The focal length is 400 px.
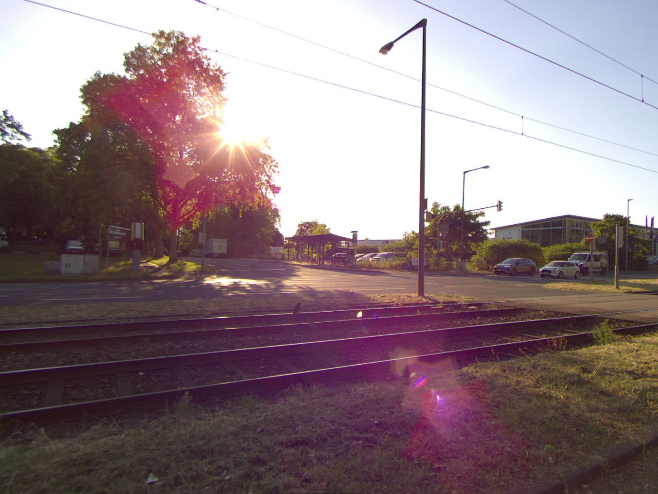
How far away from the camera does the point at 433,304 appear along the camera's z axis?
12.1 meters

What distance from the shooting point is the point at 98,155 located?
88.2ft

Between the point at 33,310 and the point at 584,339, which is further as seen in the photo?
the point at 33,310

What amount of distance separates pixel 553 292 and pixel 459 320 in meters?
9.55

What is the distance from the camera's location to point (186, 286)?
58.2ft

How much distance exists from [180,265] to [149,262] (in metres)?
4.58

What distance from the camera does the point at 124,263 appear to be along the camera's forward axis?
104 feet

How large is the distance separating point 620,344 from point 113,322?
354 inches

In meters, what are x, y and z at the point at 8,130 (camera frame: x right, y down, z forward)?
(-20.16, -7.02, 25.23)

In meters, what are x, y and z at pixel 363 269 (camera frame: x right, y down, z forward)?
(3.25, 1.98, 37.99)

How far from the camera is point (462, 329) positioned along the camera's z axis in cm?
850

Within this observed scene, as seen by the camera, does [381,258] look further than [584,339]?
Yes

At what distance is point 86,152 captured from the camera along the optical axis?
87.2 feet

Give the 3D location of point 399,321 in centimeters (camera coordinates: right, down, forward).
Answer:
(168, 170, 964)

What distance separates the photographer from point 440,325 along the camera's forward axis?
9.03m

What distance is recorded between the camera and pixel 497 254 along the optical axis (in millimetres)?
47282

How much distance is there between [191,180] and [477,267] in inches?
1175

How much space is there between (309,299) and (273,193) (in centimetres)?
3576

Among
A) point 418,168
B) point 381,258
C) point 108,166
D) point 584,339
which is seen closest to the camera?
point 584,339

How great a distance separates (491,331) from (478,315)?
2.31 meters

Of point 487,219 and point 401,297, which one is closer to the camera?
point 401,297

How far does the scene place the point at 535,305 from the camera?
12.3m

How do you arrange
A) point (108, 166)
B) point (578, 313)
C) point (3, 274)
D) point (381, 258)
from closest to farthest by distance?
point (578, 313) < point (3, 274) < point (108, 166) < point (381, 258)
